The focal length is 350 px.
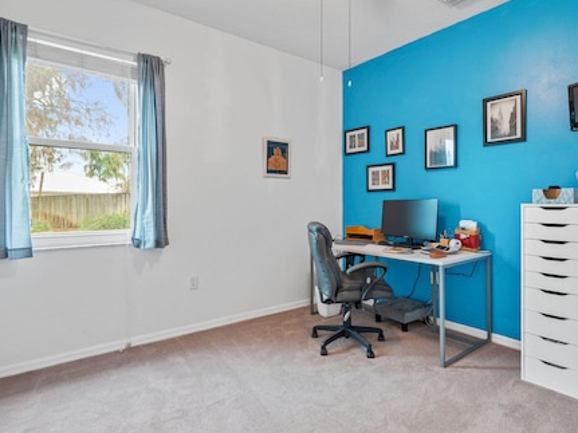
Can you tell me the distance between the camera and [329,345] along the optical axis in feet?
9.44

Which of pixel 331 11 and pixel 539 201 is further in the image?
pixel 331 11

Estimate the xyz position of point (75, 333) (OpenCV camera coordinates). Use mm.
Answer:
(-1567, 858, 2767)

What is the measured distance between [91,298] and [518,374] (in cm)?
312

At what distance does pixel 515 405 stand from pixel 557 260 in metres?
0.90

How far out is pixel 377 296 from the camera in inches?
106

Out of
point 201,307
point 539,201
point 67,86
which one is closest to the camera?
point 539,201

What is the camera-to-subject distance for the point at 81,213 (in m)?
2.85

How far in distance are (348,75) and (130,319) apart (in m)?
3.46

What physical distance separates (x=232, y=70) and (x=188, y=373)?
8.72 ft

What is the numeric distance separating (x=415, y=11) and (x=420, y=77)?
666mm

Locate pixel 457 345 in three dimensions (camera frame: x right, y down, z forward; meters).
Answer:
(1.40, 1.05, 2.83)

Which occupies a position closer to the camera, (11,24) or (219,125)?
(11,24)

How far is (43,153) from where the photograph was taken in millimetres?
2693

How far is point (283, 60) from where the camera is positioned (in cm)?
375

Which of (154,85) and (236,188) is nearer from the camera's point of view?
(154,85)

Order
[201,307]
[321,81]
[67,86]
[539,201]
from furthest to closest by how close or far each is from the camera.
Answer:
1. [321,81]
2. [201,307]
3. [67,86]
4. [539,201]

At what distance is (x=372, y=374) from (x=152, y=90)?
2.73 metres

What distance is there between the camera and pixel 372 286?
8.74 ft

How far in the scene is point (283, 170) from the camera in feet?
12.5

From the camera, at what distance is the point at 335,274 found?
2663 millimetres

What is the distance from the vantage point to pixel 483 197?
9.50 ft

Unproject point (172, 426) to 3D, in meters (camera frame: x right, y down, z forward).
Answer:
(-0.60, 1.10, 1.93)
